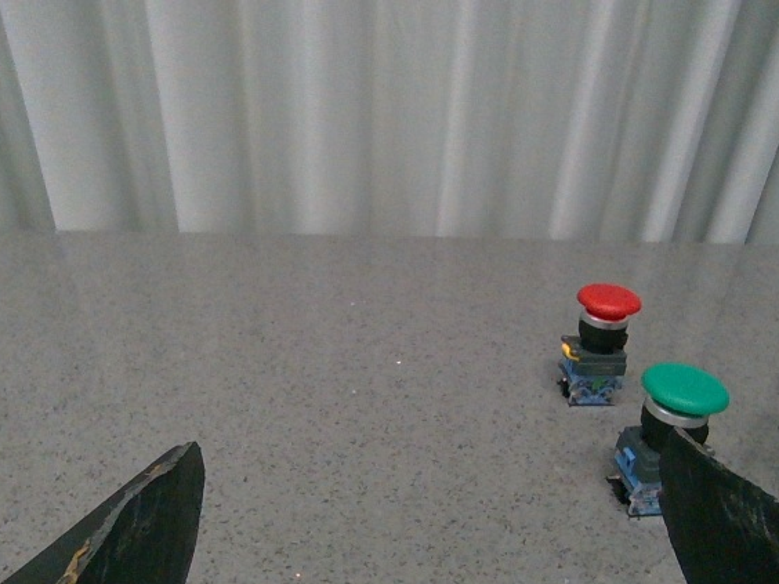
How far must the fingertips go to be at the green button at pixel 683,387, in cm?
21.4 centimeters

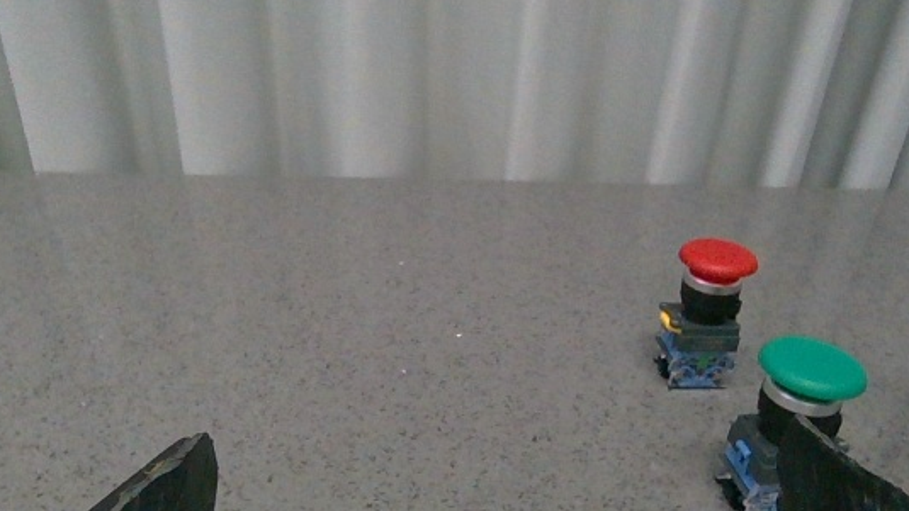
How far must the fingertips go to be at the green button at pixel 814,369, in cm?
21.5 centimeters

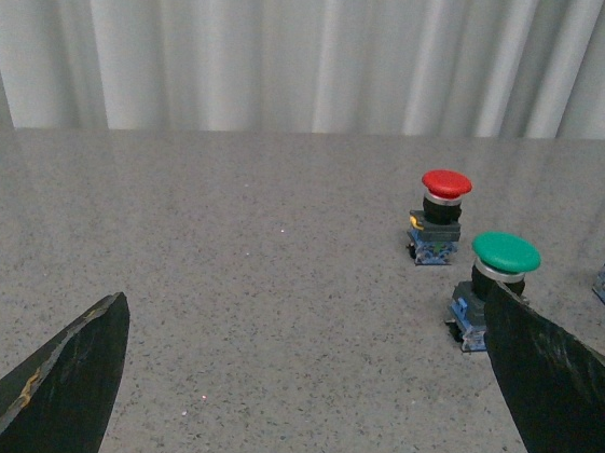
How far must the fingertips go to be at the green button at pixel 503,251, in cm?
21.3 centimeters

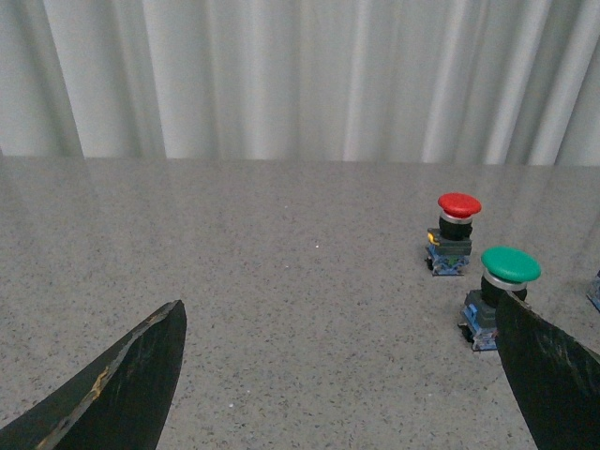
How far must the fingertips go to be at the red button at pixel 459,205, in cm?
27.6 centimeters

